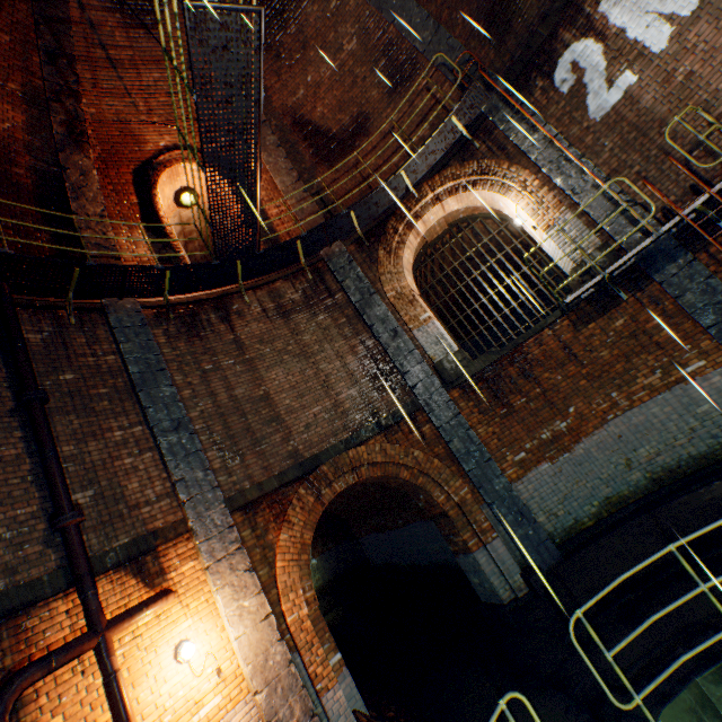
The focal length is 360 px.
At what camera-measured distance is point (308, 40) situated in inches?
395

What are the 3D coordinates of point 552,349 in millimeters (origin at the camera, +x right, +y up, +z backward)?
(4432, 275, -8367)

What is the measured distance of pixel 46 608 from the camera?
455cm

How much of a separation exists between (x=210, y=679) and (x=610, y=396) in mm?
8906

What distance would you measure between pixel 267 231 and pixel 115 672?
969 centimetres

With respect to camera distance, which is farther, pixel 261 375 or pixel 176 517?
pixel 261 375

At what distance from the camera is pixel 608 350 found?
7.86 metres

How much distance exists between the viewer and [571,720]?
4914mm

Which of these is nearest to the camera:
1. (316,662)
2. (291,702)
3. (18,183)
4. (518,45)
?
(291,702)

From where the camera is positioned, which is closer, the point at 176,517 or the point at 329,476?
the point at 176,517

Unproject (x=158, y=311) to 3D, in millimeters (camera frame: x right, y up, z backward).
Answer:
(-4720, 1144, -8414)

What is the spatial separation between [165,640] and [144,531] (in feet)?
5.10

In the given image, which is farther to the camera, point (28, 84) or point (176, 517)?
point (28, 84)

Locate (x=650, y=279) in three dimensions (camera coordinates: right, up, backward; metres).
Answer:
(5.92, 1.67, -7.39)

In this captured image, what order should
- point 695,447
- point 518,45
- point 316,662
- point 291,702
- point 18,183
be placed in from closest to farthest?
1. point 291,702
2. point 316,662
3. point 695,447
4. point 18,183
5. point 518,45

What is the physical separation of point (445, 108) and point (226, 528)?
11.2m

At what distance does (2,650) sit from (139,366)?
14.7 ft

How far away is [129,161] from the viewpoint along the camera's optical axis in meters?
9.30

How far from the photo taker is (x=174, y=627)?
533 centimetres

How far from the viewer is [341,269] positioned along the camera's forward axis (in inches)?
392

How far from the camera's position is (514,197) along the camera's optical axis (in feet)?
28.9

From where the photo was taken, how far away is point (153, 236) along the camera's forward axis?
30.4ft

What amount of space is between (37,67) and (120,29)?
7.36ft
